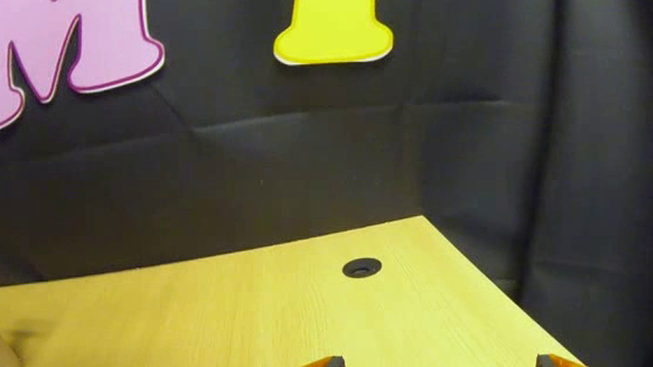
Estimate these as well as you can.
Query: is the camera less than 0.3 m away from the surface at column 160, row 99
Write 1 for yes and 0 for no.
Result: 0
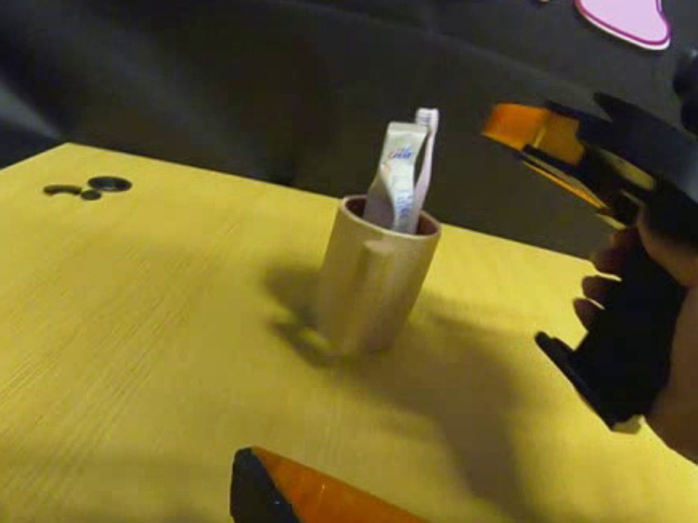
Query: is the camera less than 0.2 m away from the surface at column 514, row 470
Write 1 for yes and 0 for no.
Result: 0
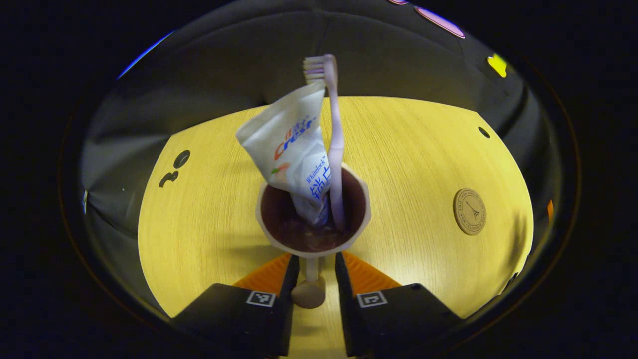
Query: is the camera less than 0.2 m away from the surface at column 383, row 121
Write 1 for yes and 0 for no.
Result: 0
